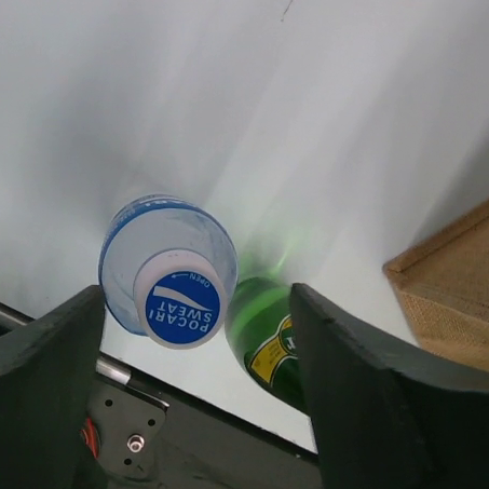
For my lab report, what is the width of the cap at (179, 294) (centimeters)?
approximately 2.9 cm
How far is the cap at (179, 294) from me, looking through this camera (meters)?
approximately 0.136 m
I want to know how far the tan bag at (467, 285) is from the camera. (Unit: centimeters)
approximately 30.6 cm
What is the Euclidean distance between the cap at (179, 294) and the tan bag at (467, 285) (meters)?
approximately 0.265 m
